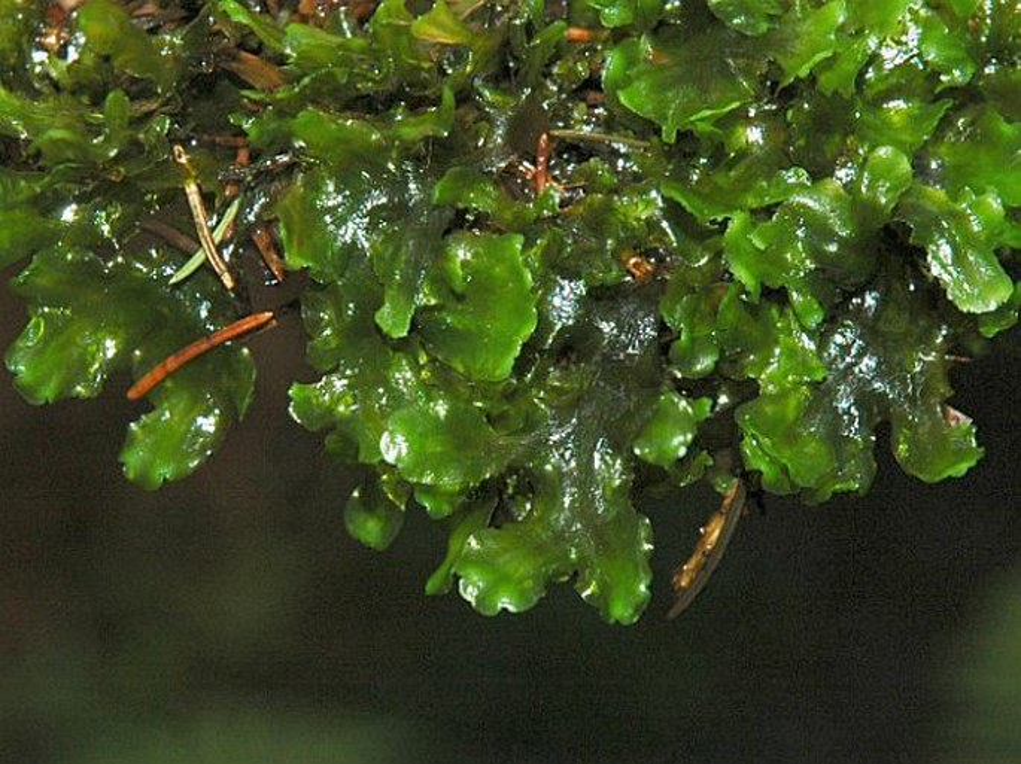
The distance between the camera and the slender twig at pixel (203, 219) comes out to 167 millimetres.
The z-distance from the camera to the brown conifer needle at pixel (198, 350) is 168 millimetres.
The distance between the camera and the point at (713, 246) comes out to 159 millimetres.
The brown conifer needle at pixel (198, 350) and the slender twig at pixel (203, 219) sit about 11 millimetres from each other.
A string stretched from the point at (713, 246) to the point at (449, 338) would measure 23 millimetres.
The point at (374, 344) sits 160 millimetres from the camera.
